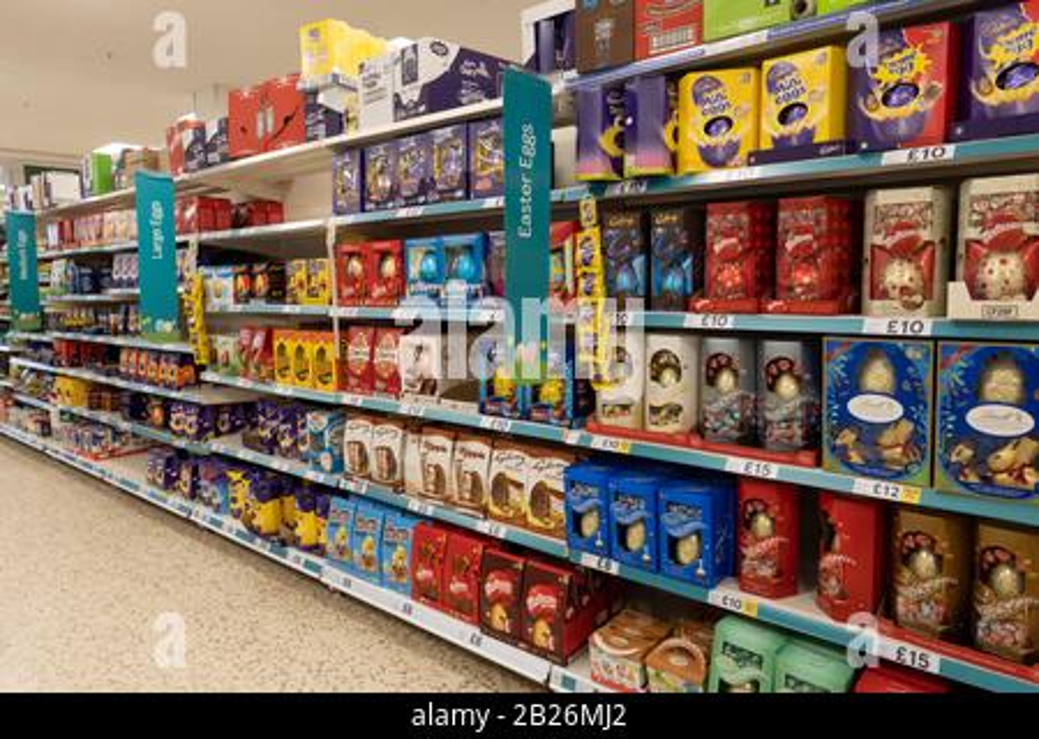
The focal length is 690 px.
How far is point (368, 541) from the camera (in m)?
2.949
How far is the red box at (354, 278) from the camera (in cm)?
299.0
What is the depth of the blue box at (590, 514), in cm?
218.4
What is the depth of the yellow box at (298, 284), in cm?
329.3
